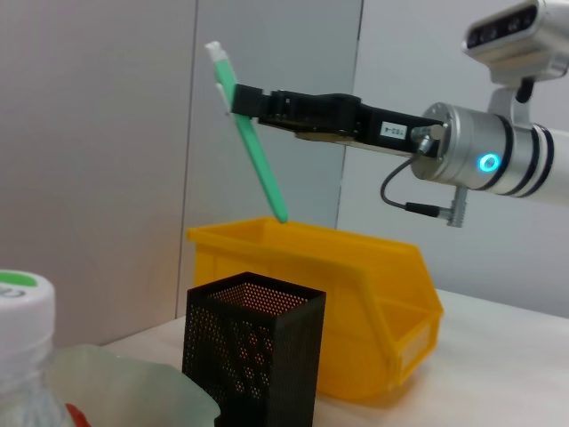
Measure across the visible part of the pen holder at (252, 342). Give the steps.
Real span: about 9.5 cm
Opposite edges: (184, 346), (318, 356)
Span in the image = sqrt((318 - 184)^2 + (356 - 346)^2) = 134 px
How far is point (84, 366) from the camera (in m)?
0.37
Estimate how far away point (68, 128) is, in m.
0.46
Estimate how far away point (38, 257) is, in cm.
45.4
